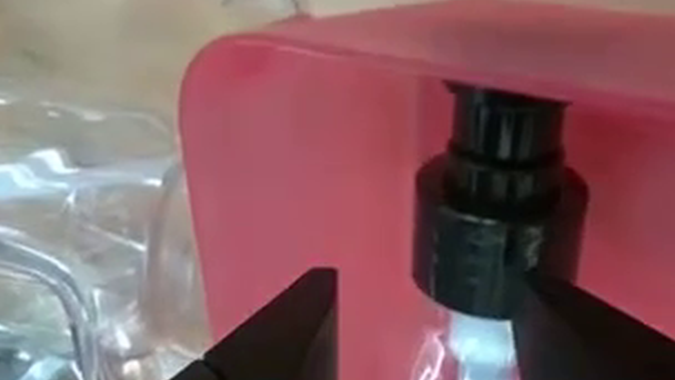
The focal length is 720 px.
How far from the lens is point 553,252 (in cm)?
11.0

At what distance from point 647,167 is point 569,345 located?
7.6cm

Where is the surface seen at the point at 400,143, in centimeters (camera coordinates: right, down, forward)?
(1.4, -1.0, 15.2)

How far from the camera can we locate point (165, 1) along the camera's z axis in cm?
21.0

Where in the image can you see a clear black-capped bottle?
(482, 254)

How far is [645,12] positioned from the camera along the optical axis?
0.134 m

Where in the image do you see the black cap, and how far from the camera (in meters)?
[489, 207], 0.108 meters

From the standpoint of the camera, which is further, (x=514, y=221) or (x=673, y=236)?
(x=673, y=236)

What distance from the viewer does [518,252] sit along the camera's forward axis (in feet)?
0.354

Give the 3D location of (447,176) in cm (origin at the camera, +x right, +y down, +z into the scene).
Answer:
(1.8, -0.2, 11.4)

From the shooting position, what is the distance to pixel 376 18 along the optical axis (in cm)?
15.4

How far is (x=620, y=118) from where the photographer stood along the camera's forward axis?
0.143 meters

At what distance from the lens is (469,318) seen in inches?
4.54

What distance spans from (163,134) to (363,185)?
9.5cm

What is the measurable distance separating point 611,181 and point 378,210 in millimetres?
50

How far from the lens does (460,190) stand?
11.1 centimetres
